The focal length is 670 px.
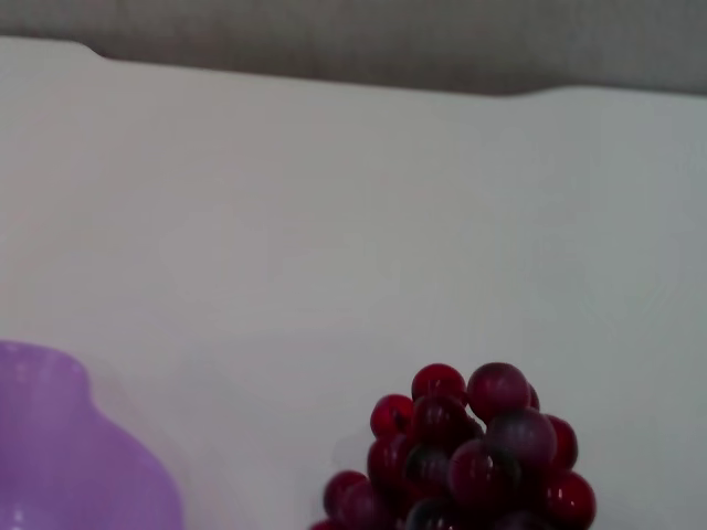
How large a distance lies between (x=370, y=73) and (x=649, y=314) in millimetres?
291

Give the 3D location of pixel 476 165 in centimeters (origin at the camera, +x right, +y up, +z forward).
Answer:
(7.1, 6.2, 41.1)

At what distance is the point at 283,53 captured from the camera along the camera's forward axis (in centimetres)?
52.1

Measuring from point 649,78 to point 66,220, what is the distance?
38.1 cm

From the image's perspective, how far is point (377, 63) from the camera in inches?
19.81

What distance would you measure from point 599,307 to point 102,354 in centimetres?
23.3

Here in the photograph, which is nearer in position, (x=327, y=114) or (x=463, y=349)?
(x=463, y=349)

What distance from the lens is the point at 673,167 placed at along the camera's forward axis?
397 millimetres

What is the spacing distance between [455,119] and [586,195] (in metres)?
0.113

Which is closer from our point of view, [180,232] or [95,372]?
[95,372]

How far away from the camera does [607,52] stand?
44.5cm

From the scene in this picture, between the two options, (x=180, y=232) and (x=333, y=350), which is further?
(x=180, y=232)

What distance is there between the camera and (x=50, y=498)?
0.248 m

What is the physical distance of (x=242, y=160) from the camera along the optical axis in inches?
17.02

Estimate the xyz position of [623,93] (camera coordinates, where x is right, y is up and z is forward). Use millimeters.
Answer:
(180, 119, 463)

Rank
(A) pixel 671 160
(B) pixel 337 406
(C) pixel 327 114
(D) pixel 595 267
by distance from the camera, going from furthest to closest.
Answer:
(C) pixel 327 114
(A) pixel 671 160
(D) pixel 595 267
(B) pixel 337 406

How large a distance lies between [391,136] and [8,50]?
1.194 ft

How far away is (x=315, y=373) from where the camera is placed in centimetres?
29.5

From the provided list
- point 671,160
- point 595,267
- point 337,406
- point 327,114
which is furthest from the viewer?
point 327,114

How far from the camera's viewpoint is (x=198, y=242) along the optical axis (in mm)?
370

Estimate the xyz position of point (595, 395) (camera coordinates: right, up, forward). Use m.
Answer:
(0.097, -0.054, 0.280)

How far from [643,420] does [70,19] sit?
1.737 ft

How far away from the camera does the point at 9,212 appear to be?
0.405 metres
